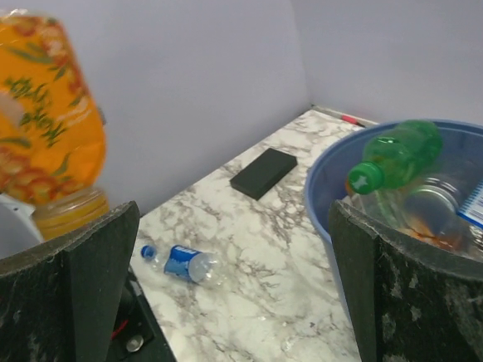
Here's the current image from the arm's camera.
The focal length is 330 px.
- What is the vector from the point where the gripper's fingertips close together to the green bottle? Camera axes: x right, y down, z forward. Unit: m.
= (0.167, -0.031, 0.192)
